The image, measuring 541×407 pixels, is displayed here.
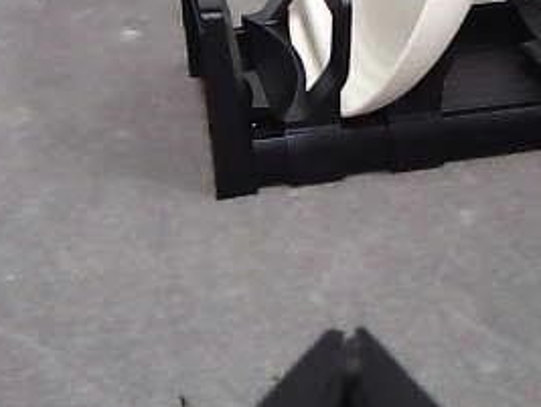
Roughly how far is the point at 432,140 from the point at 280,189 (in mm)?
64

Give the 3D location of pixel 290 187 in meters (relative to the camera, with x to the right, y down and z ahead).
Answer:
(0.008, -0.006, 0.365)

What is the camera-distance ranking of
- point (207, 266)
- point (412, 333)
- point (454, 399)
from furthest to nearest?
point (207, 266) > point (412, 333) > point (454, 399)

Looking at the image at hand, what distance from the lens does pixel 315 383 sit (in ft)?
0.362

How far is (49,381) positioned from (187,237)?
0.077 m

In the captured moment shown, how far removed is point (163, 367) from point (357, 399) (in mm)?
189

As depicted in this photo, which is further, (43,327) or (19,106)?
(19,106)

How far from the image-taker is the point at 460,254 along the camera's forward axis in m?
0.326

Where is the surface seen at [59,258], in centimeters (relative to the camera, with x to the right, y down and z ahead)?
(-7.4, 1.9, 33.4)

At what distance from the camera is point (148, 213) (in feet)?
1.160

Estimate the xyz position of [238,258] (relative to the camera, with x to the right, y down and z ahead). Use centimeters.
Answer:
(-1.1, 1.9, 33.0)

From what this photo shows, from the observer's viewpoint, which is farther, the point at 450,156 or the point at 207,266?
the point at 450,156

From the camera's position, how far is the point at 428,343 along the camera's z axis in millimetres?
291

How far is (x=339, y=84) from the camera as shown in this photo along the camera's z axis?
35.5 cm

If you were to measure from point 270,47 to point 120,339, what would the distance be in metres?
0.167

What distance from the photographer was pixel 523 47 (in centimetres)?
43.9

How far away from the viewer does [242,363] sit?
289mm

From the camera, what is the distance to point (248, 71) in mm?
415

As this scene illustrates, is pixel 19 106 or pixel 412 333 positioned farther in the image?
pixel 19 106

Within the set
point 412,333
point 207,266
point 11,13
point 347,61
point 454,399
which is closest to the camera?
point 454,399

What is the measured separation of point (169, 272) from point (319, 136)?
3.18 inches

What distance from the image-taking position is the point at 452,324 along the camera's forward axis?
298 millimetres

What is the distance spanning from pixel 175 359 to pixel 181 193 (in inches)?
3.55
